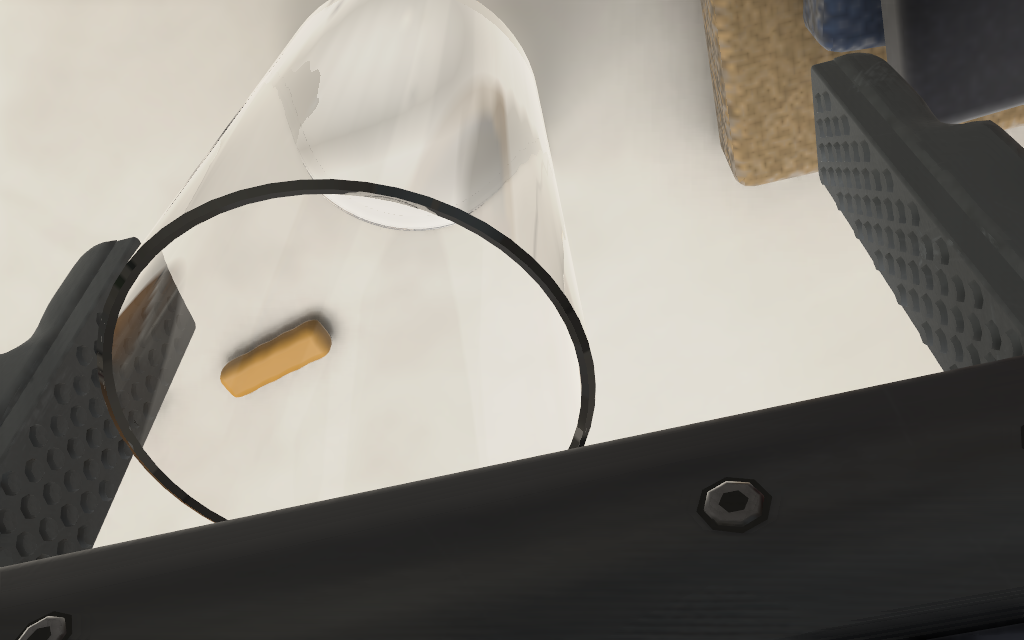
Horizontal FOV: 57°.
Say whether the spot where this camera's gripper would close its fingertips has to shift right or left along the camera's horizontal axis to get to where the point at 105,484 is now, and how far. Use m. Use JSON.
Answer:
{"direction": "left", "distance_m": 0.051}

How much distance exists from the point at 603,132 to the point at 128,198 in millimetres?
118

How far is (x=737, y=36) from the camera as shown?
18.7cm

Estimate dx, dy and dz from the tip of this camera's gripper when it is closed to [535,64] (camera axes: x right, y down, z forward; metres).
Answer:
(0.012, -0.039, 0.058)

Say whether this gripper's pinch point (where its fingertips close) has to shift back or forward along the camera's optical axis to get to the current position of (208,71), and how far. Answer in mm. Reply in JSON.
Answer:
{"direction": "forward", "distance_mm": 59}

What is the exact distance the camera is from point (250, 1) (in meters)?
0.20

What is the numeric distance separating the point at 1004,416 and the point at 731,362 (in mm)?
205

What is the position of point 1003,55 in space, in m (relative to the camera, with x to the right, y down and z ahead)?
(0.082, -0.044, 0.156)

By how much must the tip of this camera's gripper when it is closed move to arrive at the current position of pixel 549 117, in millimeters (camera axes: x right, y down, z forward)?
(15, -29, 66)

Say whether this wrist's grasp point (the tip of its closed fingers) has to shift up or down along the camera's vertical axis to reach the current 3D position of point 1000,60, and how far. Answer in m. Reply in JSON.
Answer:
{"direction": "up", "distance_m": 0.025}

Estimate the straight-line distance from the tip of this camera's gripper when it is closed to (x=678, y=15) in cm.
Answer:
8.3

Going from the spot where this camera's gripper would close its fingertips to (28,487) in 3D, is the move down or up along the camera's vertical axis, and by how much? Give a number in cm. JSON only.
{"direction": "down", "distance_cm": 4.0}

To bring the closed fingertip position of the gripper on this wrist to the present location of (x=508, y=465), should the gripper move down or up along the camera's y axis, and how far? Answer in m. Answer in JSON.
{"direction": "down", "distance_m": 0.030}

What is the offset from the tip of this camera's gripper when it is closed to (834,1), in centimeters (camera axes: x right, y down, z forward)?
(6.4, -3.8, 1.2)

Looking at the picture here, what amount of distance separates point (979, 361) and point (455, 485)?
61mm

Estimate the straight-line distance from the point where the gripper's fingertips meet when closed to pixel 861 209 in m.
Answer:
0.06

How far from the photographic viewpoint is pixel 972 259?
0.10m

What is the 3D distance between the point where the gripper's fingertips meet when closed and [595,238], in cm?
9.0

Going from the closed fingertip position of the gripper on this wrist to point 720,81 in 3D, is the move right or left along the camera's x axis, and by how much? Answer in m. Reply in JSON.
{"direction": "right", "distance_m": 0.050}

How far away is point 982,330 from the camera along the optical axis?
9.4cm
